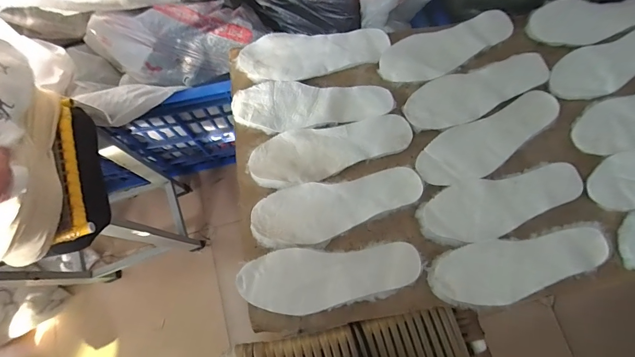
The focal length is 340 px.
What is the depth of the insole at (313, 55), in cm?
57.9
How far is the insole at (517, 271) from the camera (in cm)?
49.2
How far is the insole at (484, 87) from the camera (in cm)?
56.1
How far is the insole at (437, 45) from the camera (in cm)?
58.1
